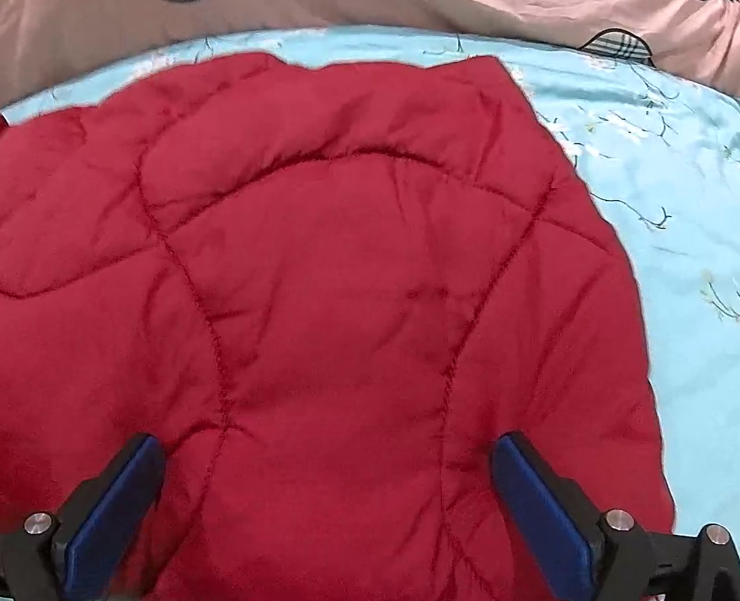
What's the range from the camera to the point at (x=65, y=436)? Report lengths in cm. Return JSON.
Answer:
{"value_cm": 9.0}
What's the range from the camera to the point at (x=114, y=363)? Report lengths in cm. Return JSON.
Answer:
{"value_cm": 10.2}
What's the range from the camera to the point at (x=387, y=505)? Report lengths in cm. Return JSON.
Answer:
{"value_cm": 9.1}
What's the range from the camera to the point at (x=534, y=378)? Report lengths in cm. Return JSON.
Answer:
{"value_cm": 11.1}
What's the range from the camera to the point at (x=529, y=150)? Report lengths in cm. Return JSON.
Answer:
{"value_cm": 17.0}
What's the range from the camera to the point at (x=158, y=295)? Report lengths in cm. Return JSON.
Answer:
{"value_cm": 11.5}
